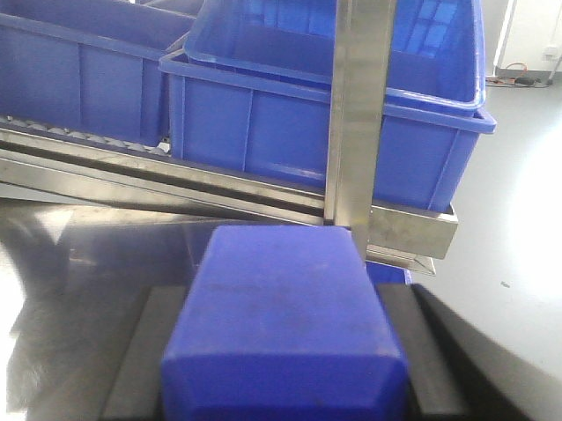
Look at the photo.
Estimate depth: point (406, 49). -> ~86.2 cm.
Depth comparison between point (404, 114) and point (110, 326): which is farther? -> Point (404, 114).
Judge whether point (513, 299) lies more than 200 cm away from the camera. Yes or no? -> No.
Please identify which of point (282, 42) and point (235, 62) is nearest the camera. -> Point (235, 62).
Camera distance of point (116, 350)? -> ~8.7 cm.
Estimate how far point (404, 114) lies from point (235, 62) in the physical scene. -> ~24.3 cm.
